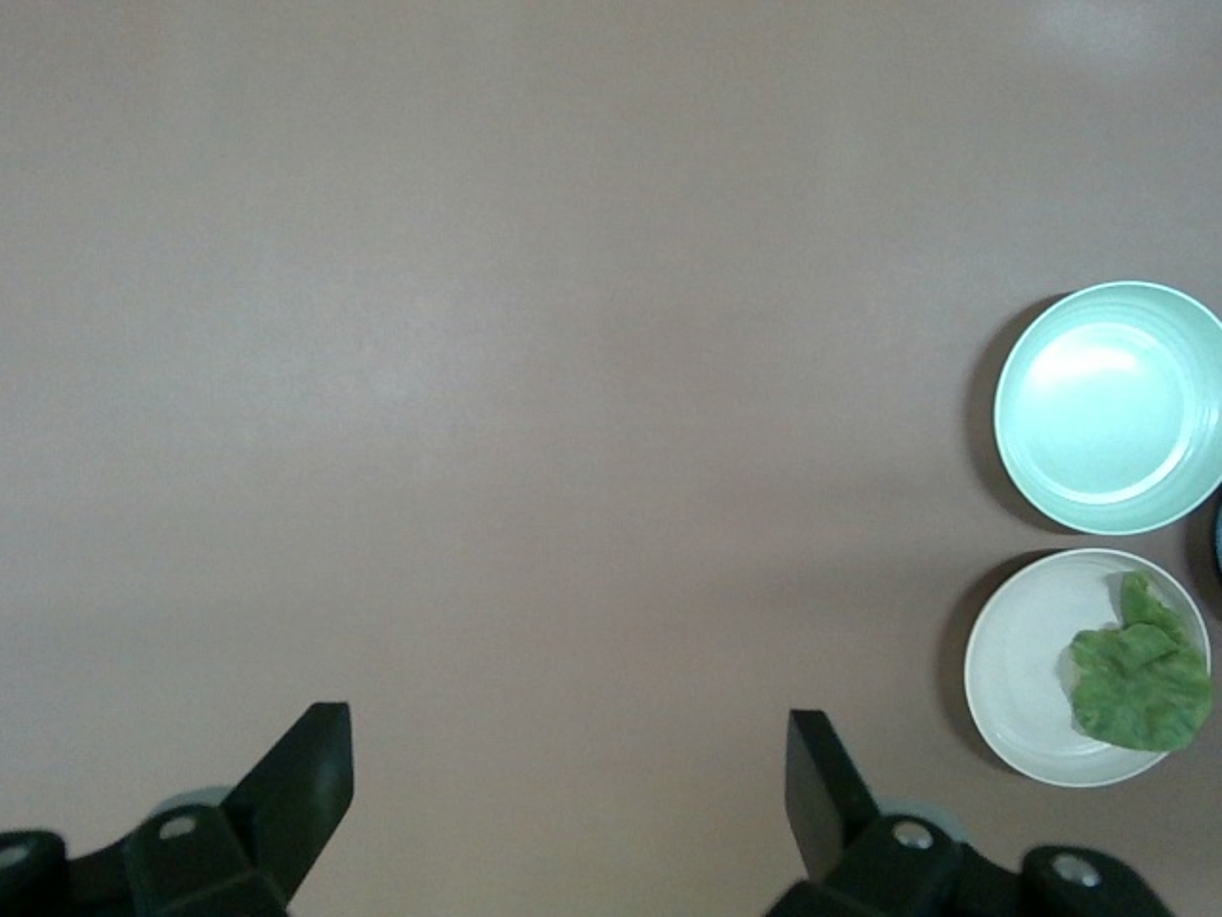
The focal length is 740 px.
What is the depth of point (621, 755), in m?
0.618
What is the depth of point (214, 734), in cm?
61.5
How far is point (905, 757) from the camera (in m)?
0.620
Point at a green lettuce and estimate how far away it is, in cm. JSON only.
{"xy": [1142, 692], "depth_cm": 59.8}
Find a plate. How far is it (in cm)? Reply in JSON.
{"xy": [1110, 386], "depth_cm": 59.0}
